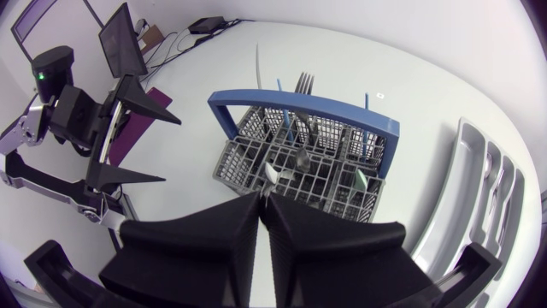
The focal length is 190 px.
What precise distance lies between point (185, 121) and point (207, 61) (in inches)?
12.55

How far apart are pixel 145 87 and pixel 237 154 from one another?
804mm

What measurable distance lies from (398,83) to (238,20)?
2.711 feet

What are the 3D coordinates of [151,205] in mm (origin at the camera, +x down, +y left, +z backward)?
(157, 291, -417)

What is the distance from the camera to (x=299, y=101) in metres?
0.166

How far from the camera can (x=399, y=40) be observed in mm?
462

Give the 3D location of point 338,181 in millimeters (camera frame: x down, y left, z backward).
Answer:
(44, -86, -214)

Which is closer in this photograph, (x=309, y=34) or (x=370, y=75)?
(x=370, y=75)

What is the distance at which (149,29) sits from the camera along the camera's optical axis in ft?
5.213

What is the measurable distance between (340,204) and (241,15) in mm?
1013

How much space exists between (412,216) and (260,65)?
577 millimetres

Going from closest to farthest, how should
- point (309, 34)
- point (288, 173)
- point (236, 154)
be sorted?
point (288, 173) < point (236, 154) < point (309, 34)

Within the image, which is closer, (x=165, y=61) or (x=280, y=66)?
(x=280, y=66)

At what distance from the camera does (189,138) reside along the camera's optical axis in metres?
0.500

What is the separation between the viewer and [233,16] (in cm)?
89.9

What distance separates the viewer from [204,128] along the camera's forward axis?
502mm

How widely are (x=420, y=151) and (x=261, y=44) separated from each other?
2.081ft

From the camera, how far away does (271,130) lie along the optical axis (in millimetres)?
295

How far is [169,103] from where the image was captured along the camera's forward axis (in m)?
0.627

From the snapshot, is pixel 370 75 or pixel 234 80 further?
pixel 234 80

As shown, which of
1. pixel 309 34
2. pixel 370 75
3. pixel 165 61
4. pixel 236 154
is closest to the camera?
pixel 236 154

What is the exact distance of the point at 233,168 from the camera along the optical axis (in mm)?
278

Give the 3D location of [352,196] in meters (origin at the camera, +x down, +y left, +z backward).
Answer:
(0.059, -0.098, -0.199)
